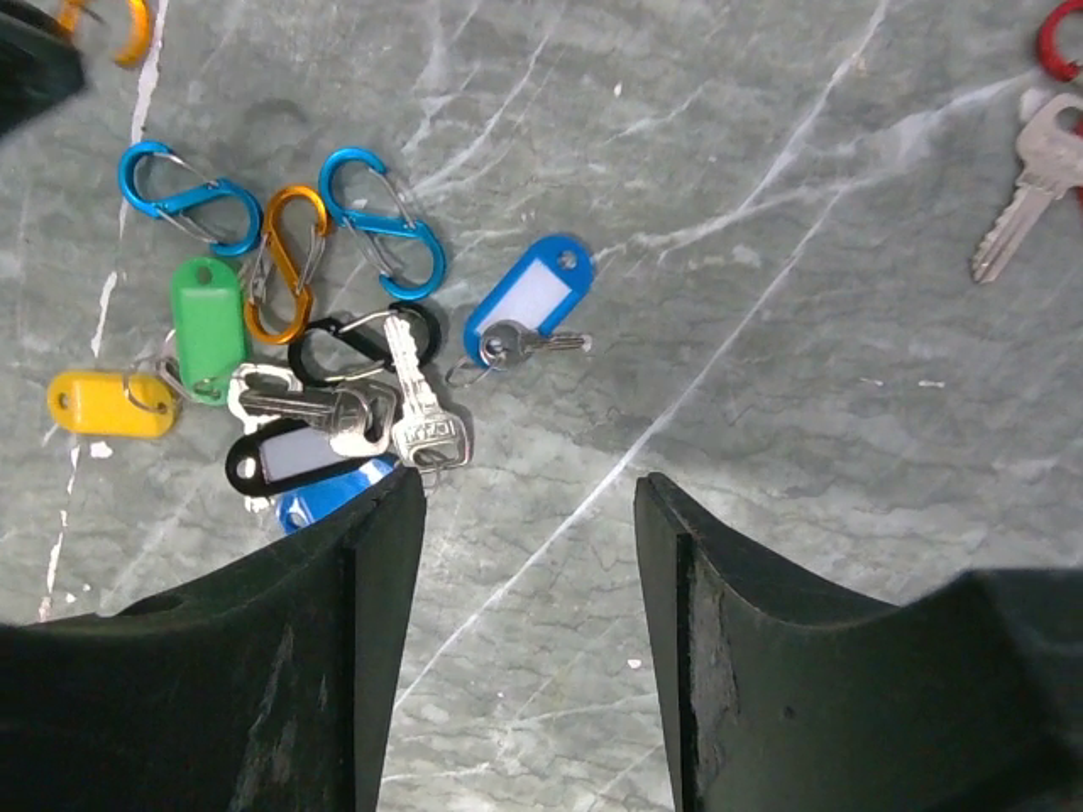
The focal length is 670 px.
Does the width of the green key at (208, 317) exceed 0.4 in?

yes

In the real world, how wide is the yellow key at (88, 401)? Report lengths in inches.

0.9

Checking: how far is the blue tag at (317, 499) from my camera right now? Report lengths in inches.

8.7

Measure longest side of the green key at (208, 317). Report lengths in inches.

1.9

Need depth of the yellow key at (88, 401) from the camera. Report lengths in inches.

9.1

